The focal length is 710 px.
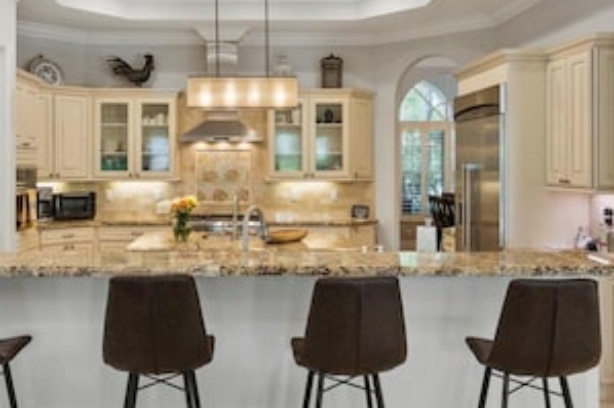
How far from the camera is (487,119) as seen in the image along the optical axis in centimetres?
505

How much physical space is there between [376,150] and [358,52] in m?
1.05

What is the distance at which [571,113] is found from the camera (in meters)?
4.51

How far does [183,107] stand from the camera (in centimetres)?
708

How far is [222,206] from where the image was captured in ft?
23.5

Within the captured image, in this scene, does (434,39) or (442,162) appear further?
(442,162)

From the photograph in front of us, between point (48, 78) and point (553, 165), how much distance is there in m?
4.50

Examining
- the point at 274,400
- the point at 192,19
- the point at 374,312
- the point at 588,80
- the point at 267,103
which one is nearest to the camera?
the point at 374,312

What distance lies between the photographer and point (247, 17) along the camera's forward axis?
662 centimetres

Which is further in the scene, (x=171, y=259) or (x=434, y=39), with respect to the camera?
(x=434, y=39)

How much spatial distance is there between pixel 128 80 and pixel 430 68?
314 centimetres

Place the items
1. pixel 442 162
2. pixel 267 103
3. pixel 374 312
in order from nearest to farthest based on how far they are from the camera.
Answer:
1. pixel 374 312
2. pixel 267 103
3. pixel 442 162

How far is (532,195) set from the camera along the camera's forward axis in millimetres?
4882

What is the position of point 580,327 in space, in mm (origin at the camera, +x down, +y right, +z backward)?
(418, 935, -2578)

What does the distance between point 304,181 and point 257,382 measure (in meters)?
4.39

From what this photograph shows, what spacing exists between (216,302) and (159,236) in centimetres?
287

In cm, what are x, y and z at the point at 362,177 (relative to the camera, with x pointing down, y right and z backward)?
(-28, 55, -727)

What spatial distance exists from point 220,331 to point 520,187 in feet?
8.66

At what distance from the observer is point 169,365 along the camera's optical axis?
2.51 m

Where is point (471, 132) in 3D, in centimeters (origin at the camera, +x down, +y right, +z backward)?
(-55, 122, -542)

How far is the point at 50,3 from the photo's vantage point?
223 inches

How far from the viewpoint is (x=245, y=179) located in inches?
286

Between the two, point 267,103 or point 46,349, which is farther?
point 267,103
